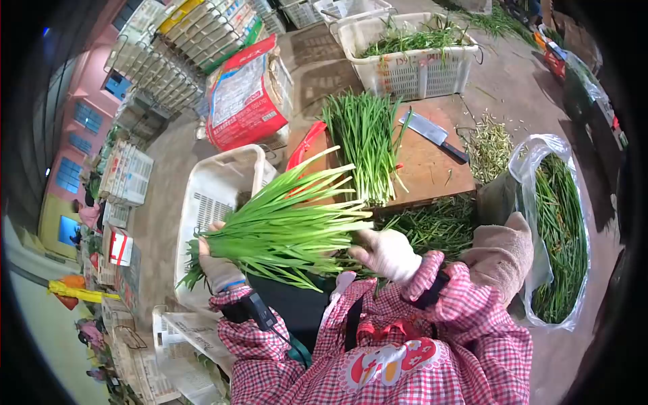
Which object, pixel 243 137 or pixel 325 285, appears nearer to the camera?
pixel 325 285

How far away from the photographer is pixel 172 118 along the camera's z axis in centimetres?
215.5

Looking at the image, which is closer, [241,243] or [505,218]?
[241,243]

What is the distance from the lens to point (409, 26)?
72.1 cm

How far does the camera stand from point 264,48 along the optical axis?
106.0cm

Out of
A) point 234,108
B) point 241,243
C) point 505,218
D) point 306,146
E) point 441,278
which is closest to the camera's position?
point 441,278

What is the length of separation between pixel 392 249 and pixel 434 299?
126mm

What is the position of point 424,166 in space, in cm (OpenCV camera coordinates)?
(32.5, -9.6, 57.0)

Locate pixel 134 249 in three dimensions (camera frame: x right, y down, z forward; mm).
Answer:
(-2304, 646, 1799)

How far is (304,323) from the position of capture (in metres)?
0.486

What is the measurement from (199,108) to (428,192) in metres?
1.219

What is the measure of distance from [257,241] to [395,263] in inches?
9.04

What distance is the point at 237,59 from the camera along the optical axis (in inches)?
42.41

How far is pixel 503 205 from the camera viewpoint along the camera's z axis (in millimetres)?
454

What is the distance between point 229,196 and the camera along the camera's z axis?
105.6cm

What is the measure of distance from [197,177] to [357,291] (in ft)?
2.891

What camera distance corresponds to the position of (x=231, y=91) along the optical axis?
90.1 centimetres

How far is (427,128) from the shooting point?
59.2 centimetres

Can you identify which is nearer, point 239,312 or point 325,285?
point 239,312

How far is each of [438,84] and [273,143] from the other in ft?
3.150

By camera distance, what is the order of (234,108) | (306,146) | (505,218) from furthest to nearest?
(234,108), (306,146), (505,218)

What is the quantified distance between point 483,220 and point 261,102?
992 millimetres

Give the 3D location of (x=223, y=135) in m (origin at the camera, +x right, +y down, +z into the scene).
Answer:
(-0.463, -0.304, 0.915)
